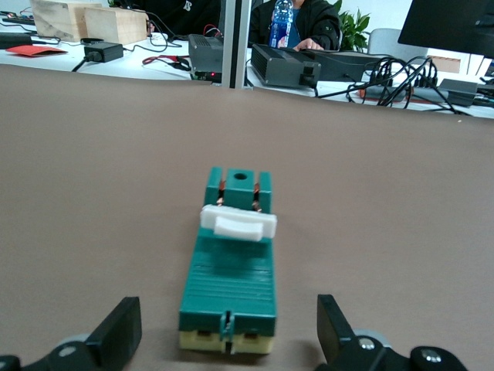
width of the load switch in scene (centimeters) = 4.1
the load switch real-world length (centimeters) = 10.5
